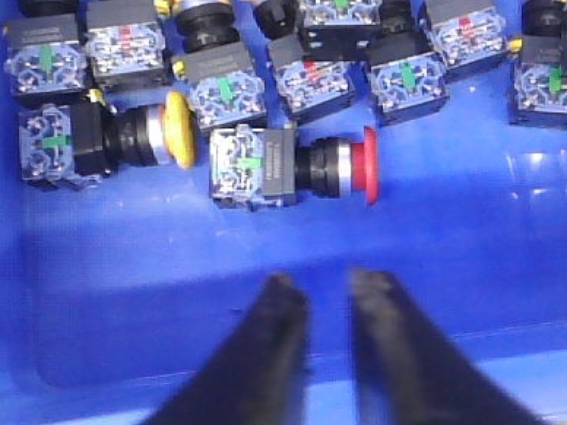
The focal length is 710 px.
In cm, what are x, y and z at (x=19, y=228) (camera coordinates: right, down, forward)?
(-12.2, 0.7, 34.5)

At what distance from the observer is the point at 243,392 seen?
84 millimetres

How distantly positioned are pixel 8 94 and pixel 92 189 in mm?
59

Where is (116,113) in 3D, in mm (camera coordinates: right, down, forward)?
(-80, -48, 347)

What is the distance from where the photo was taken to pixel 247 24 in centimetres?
35.8

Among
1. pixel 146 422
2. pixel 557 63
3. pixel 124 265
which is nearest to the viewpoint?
pixel 146 422

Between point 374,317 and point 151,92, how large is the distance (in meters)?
0.275

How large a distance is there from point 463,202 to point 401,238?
0.119ft

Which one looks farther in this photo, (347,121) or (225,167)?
(347,121)

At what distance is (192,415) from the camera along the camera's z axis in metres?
0.080

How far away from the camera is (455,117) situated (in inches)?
14.08

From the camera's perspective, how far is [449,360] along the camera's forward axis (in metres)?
0.091

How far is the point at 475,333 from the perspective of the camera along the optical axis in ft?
1.117

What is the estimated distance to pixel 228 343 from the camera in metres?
0.102

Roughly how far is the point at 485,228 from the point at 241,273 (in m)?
0.121

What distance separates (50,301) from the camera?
353mm

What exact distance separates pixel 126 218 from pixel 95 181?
0.075 ft

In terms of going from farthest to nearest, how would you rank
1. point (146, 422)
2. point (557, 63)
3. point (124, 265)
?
point (124, 265) > point (557, 63) > point (146, 422)

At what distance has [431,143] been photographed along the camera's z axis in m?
0.356

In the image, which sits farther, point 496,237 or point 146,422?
point 496,237

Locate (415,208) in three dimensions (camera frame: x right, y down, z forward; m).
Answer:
(0.065, -0.002, 0.352)

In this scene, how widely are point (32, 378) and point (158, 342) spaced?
5.7 cm

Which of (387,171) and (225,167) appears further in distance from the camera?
(387,171)
